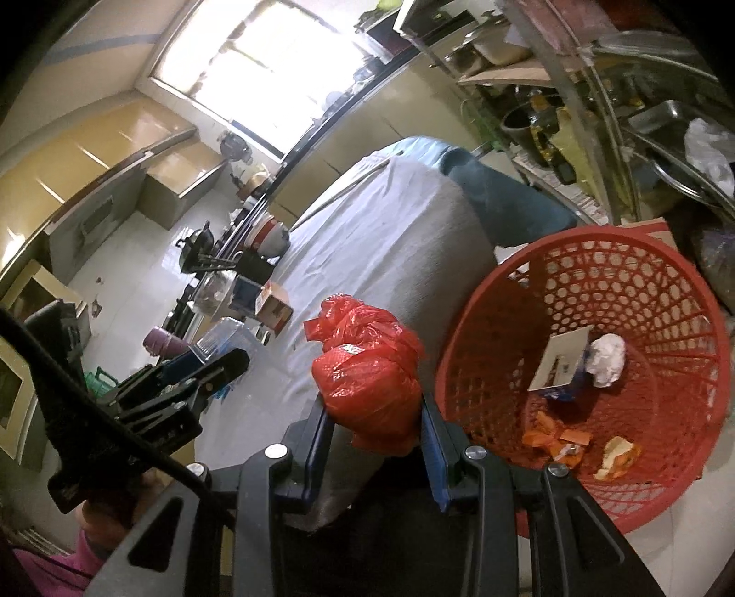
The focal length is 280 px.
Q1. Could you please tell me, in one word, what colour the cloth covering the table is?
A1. Grey

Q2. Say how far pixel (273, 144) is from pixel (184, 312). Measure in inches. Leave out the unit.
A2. 67.9

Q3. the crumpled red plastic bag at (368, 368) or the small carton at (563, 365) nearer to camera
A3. crumpled red plastic bag

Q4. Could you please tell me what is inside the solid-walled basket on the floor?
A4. The basket actually has openwork, perforated walls, and it holds an open box, a crumpled white wad and some orange scraps.

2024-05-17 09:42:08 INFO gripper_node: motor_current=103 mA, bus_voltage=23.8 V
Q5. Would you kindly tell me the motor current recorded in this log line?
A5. The recorded motor current is 103 mA.

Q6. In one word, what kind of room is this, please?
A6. Kitchen

